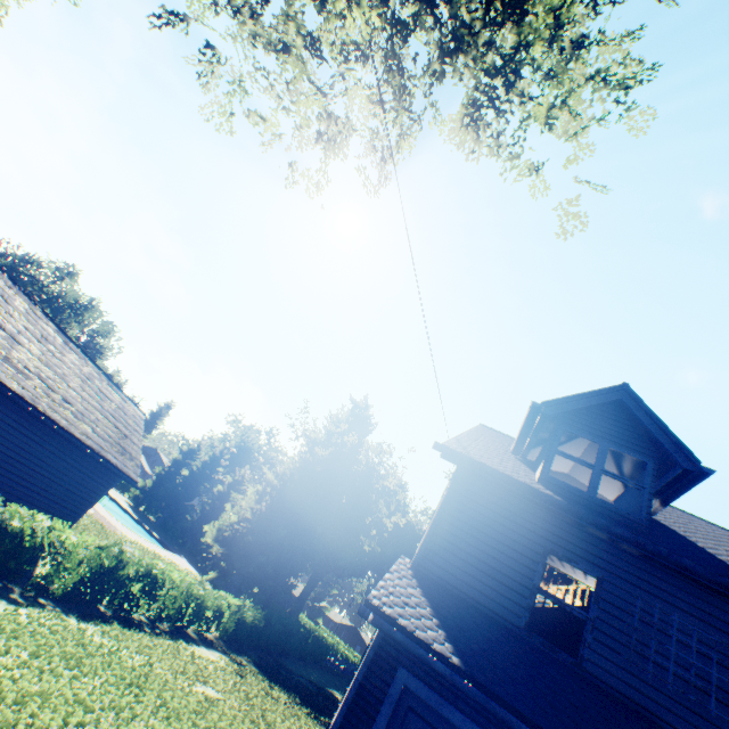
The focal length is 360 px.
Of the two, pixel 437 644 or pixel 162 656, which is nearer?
pixel 437 644

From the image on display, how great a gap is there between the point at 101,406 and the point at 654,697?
686 inches

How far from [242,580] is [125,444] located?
26034 mm

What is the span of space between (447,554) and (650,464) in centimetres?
504

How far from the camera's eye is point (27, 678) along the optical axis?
6105mm

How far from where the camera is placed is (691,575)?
6.35 m

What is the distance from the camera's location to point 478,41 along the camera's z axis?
5.35 meters

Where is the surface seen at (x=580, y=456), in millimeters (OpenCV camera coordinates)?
(6352, 2698, 10727)

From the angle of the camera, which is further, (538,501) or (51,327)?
(51,327)

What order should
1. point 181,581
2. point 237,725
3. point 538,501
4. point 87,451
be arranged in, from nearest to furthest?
point 538,501 < point 237,725 < point 87,451 < point 181,581

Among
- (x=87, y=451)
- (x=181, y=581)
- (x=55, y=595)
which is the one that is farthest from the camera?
(x=181, y=581)

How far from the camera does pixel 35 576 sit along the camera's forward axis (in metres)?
9.55

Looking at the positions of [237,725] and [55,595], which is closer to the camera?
[237,725]

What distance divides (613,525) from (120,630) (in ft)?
44.5

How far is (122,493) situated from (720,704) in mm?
62186

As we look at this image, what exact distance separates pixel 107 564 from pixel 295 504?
27.5 metres

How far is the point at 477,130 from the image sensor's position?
803cm

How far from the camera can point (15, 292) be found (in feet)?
38.1

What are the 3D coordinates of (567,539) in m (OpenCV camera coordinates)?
(3.94, 3.39, 7.06)

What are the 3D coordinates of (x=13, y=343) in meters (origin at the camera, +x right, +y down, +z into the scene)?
(-10.48, -0.63, 10.88)

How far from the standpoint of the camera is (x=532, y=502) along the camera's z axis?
297 inches

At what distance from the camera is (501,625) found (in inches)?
245

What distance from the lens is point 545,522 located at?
23.9 feet
